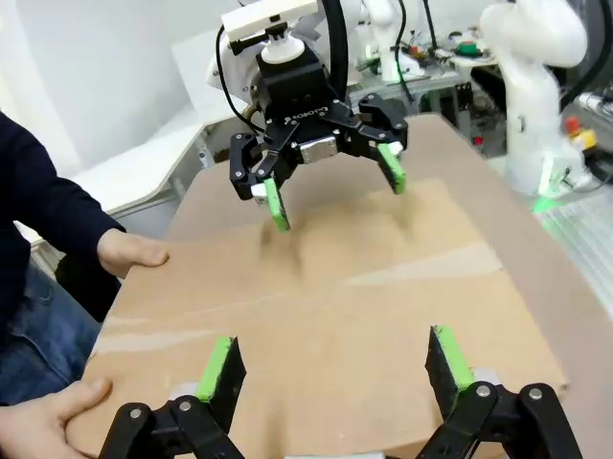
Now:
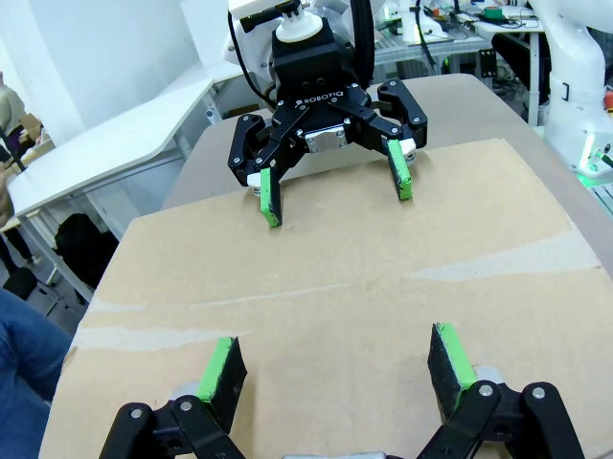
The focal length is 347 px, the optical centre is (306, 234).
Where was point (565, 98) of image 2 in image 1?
[521, 131]
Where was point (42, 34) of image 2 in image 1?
[42, 75]
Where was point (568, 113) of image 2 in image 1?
[525, 144]
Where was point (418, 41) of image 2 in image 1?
[396, 80]
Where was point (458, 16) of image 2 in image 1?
[436, 52]
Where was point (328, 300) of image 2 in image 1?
[287, 306]
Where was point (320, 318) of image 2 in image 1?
[281, 317]
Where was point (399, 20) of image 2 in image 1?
[379, 60]
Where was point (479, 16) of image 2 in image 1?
[455, 51]
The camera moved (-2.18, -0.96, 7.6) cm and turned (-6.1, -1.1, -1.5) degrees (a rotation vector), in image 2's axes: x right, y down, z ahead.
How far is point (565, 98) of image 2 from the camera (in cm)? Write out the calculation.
Match in image 1: (521, 131)
Lens distortion: too large to triangulate
Depth: about 45.6 cm
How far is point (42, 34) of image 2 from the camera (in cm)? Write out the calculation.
Match in image 1: (42, 75)
Lens distortion: too large to triangulate
Depth: about 105.5 cm
